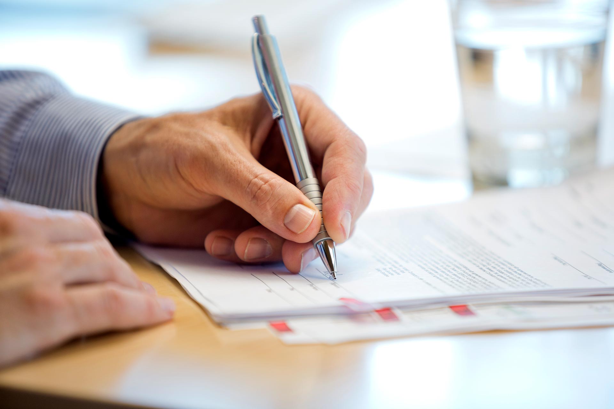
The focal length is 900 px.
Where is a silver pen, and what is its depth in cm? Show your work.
Location: (288, 127)
Edge pixels: (253, 17), (336, 278)
Apparent span = √((336 - 253)² + (278 - 17)²) = 274 px
Real span ≈ 13.3 cm
Depth = focal length · real span / apparent span = 900 · 13.3 / 274 = 43.7 cm
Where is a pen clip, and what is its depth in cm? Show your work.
Location: (264, 78)
Edge pixels: (253, 34), (277, 118)
Apparent span = √((277 - 253)² + (118 - 34)²) = 87 px
Real span ≈ 4.4 cm
Depth = focal length · real span / apparent span = 900 · 4.4 / 87 = 45.5 cm
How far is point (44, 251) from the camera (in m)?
0.337
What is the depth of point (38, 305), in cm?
32.5
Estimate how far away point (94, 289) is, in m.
0.338
